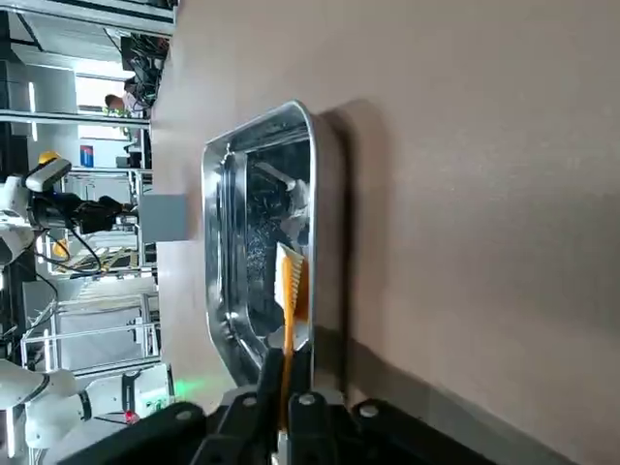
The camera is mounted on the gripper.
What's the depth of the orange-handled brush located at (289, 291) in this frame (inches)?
8.3

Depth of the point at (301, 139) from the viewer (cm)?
21.9

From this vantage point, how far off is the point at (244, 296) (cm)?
35.7

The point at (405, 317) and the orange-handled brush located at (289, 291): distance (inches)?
3.2

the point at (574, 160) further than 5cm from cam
yes

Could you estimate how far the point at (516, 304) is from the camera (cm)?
10.0

